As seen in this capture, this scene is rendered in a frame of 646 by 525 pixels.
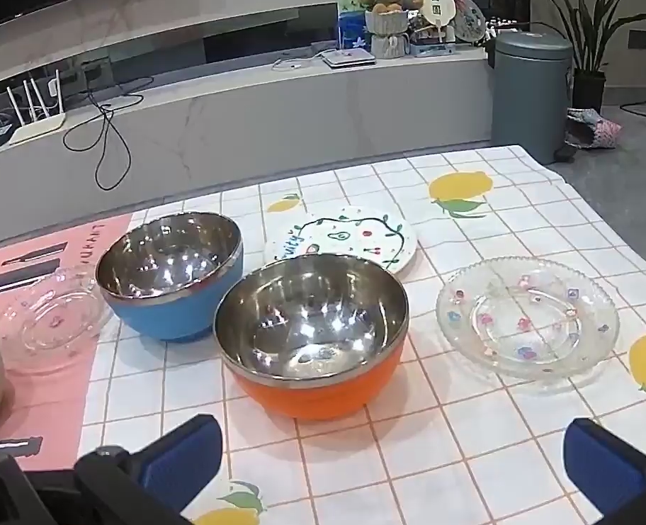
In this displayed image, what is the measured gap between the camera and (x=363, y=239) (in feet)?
1.692

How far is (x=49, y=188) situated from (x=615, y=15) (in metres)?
2.160

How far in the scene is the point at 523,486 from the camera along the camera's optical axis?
0.279 metres

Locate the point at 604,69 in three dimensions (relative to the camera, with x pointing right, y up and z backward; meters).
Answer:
(1.178, 0.859, -1.940)

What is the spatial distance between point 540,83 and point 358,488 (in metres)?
1.433

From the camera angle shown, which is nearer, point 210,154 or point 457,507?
point 457,507

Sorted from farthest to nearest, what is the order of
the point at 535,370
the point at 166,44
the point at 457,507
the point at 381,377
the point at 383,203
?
the point at 166,44, the point at 383,203, the point at 535,370, the point at 381,377, the point at 457,507

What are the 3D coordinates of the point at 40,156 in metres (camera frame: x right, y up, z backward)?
(-0.877, 0.329, -1.443)

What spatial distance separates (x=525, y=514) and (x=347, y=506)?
105 mm

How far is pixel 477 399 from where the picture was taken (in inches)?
13.44

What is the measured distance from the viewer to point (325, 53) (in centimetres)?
167.4

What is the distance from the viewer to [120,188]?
5.110ft

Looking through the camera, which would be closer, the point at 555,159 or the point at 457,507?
the point at 457,507

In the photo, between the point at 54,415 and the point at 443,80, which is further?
the point at 443,80

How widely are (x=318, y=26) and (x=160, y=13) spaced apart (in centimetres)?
54.3

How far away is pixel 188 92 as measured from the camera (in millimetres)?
1546

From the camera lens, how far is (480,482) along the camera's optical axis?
11.30 inches

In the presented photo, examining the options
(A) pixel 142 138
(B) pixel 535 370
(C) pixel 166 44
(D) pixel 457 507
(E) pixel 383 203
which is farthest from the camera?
(C) pixel 166 44

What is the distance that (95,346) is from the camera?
43.6 centimetres

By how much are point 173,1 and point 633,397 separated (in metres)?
1.704

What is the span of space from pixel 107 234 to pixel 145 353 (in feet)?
0.796

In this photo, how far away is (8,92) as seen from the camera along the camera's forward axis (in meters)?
1.500

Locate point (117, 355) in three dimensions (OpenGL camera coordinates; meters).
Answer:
(-0.178, -0.076, -0.425)
